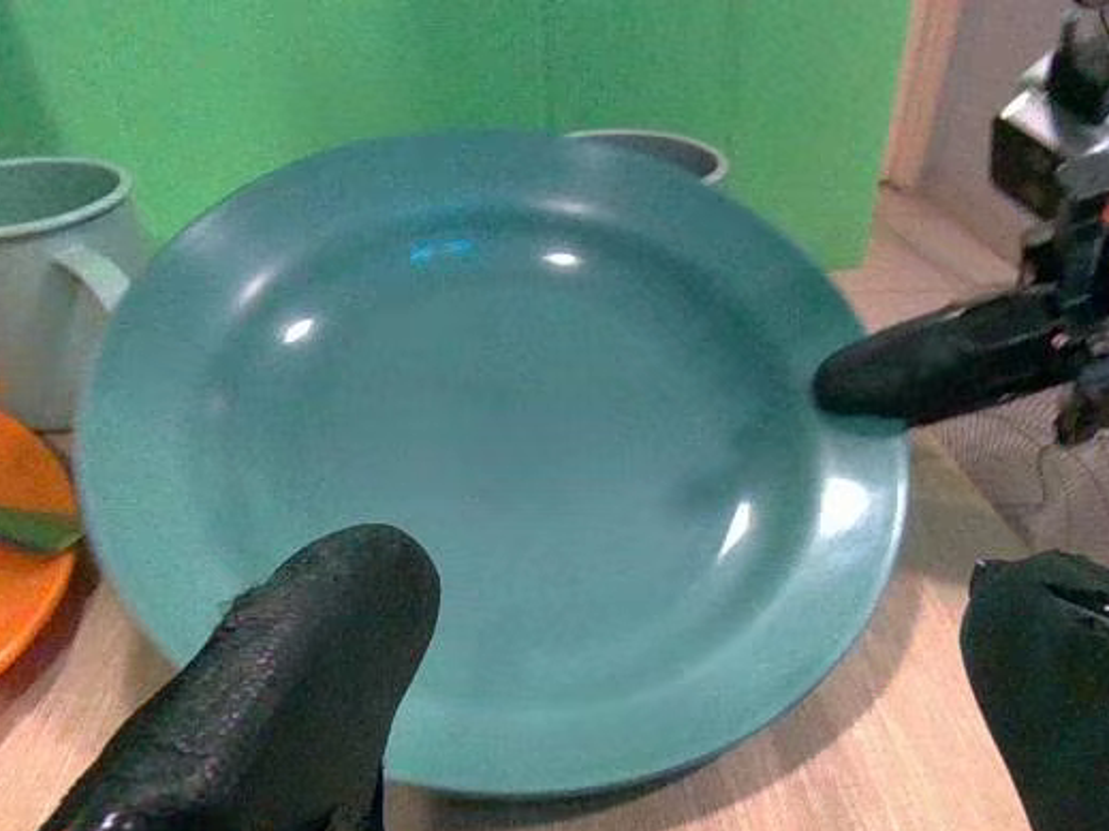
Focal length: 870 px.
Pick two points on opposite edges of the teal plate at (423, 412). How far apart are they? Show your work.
Physical size: about 21.5 cm
Edge pixels: (151, 267), (852, 642)
Apparent size = sqrt((852 - 151)^2 + (642 - 267)^2) = 795 px
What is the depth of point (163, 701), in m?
0.064
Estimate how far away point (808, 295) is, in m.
0.277
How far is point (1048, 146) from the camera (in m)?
0.226
